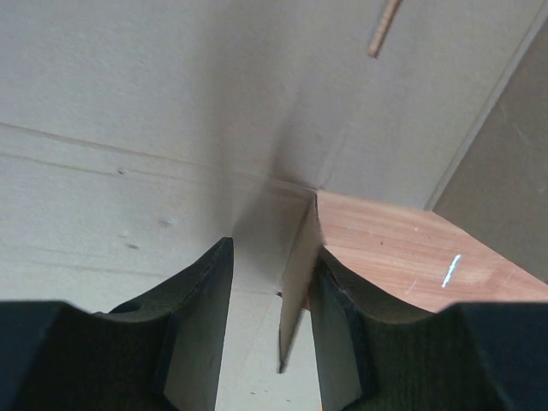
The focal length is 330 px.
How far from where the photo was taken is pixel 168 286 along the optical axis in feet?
0.298

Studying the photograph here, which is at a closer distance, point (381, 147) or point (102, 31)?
point (102, 31)

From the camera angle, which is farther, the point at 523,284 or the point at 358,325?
the point at 523,284

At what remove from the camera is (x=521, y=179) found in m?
0.142

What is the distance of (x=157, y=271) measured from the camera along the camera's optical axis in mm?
163

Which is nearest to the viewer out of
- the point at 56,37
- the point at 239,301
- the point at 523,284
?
the point at 56,37

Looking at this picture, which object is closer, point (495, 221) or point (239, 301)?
point (495, 221)

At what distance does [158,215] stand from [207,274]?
0.059 metres

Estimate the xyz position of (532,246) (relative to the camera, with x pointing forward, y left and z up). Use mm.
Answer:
(136, -108, -18)

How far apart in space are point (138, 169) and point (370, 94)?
0.102 meters

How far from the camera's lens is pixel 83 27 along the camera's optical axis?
109 mm

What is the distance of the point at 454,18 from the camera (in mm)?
131

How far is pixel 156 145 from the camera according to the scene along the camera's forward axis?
13.3 cm

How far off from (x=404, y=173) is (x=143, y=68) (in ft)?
0.407

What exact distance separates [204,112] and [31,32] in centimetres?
6.0

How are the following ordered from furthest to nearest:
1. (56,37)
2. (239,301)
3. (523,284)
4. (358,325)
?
(523,284) → (239,301) → (56,37) → (358,325)

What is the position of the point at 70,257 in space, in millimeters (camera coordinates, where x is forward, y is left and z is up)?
(150, 91, -25)

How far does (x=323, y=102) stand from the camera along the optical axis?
0.451 feet

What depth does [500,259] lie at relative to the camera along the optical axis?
0.692ft

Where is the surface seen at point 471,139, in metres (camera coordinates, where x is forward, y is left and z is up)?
(0.161, -0.097, 0.031)

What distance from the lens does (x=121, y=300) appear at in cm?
16.7

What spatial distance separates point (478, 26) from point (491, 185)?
0.224ft

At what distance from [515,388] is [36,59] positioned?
14.6 cm
